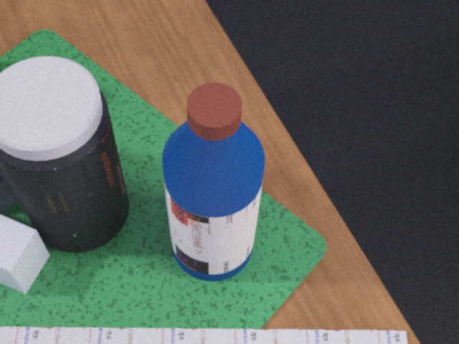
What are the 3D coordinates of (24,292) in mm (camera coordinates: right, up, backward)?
(-152, -89, -487)

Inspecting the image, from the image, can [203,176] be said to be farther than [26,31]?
No

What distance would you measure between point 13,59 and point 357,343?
1.275 feet

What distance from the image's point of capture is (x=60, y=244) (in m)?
0.492

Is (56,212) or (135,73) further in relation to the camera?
(135,73)

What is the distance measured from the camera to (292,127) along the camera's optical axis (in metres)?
1.306

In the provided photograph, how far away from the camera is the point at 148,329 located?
48.1 centimetres

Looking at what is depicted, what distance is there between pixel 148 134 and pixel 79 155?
0.554 feet

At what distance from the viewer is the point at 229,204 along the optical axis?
0.394 m

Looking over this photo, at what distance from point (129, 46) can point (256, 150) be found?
0.883 ft

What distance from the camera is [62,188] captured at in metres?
0.417

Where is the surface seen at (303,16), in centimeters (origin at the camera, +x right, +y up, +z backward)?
(16.2, 34.2, -145.4)

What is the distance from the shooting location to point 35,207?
443mm

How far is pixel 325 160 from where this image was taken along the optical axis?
127.1cm

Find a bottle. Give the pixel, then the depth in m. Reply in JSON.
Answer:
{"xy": [213, 185], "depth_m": 0.383}

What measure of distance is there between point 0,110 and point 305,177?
10.20 inches

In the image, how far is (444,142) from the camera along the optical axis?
51.15 inches

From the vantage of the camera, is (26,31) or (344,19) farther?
(344,19)
